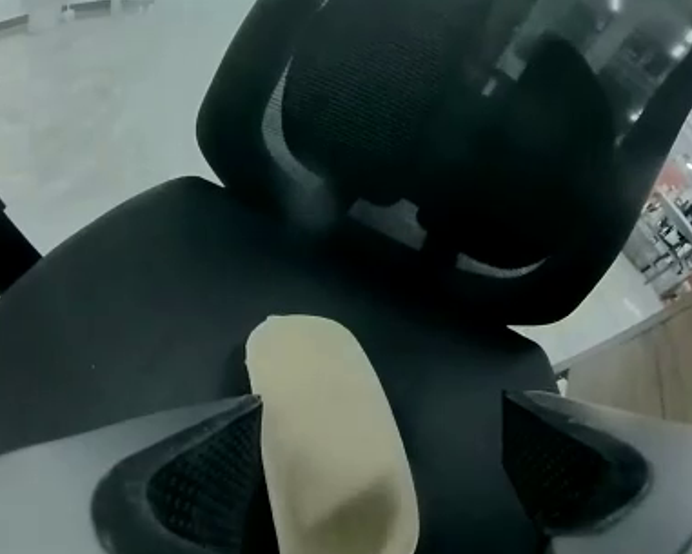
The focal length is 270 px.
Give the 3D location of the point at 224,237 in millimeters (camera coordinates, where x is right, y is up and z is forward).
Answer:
(-111, 35, 243)

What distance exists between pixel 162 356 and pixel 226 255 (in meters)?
0.10

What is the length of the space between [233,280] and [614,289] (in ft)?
7.24

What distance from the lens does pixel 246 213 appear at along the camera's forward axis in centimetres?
27.9

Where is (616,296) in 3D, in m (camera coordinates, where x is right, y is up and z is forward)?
(1.739, -0.156, 1.279)

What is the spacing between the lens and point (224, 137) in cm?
26.3

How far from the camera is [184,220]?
0.765ft

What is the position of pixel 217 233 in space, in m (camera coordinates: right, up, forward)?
(-0.118, 0.039, 0.241)

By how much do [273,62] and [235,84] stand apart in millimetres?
43

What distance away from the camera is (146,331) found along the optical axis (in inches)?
6.30

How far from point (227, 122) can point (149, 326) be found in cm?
20.7

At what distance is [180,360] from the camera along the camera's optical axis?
159mm

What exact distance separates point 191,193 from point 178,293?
12.7 cm

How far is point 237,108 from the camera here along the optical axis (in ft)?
0.78

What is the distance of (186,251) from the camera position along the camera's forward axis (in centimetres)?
21.4

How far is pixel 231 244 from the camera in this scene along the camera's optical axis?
24.1cm

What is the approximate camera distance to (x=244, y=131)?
25.5cm

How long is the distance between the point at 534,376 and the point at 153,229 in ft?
1.31
